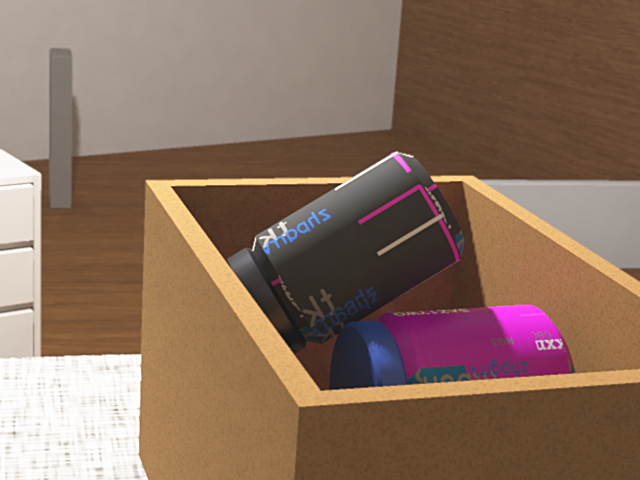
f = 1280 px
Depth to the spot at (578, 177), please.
About 4.07 meters.

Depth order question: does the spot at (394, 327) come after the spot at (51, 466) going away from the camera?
No.

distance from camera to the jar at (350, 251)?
About 0.61 meters.

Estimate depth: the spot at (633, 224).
About 3.34 meters.

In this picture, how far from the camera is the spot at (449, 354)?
About 0.59 meters.

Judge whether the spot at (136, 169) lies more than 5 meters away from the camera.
No.

